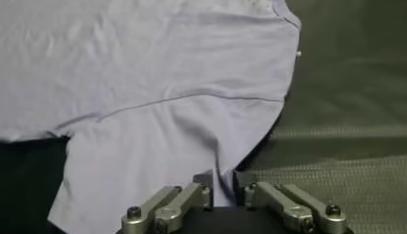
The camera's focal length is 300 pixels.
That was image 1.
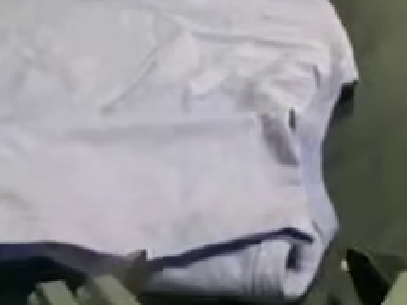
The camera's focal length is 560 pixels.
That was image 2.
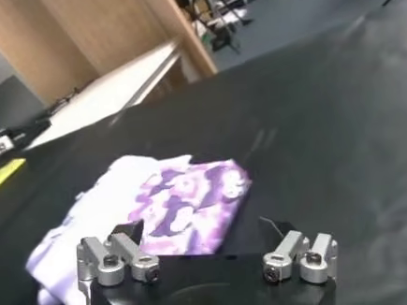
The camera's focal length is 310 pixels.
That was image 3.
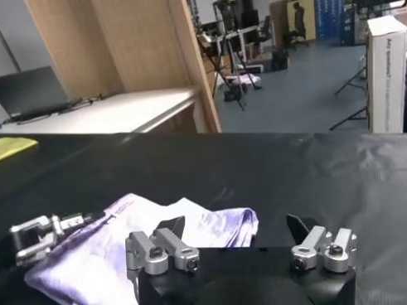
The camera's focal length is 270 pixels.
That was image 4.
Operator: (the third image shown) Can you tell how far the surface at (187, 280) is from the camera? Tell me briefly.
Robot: The surface at (187, 280) is at a depth of 146 mm.
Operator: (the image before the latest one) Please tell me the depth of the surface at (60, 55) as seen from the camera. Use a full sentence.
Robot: The surface at (60, 55) lies at roughly 1884 mm from the camera.
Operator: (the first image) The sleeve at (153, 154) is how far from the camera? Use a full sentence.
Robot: Measured from the camera, the sleeve at (153, 154) is 270 mm away.
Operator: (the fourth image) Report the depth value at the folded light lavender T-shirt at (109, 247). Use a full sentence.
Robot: The folded light lavender T-shirt at (109, 247) sits 370 mm from the camera.
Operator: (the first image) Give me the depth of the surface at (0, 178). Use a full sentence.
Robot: Seen from the camera, the surface at (0, 178) lies at a depth of 295 mm.
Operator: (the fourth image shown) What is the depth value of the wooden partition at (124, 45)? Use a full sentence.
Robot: The z-distance from the camera to the wooden partition at (124, 45) is 1769 mm.
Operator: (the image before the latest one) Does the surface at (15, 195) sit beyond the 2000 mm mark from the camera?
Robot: No
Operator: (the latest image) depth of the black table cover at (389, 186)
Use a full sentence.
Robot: Measured from the camera, the black table cover at (389, 186) is 384 mm away.
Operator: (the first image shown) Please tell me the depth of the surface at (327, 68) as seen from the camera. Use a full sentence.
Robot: The camera is separated from the surface at (327, 68) by 294 mm.
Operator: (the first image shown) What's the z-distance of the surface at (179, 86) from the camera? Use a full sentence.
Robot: From the lens, the surface at (179, 86) is about 314 mm away.
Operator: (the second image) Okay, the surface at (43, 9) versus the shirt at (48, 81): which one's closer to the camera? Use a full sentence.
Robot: Weighing the surface at (43, 9) against the shirt at (48, 81) for camera distance, the nearer is the shirt at (48, 81).
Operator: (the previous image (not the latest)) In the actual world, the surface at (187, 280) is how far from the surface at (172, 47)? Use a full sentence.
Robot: The distance from the surface at (187, 280) to the surface at (172, 47) is 1156 mm.
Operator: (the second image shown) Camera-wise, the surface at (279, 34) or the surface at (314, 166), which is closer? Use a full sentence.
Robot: Between the surface at (279, 34) and the surface at (314, 166), the one closer to the camera is the surface at (314, 166).
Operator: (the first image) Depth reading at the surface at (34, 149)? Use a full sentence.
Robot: Looking through the camera, the surface at (34, 149) is about 308 mm away.
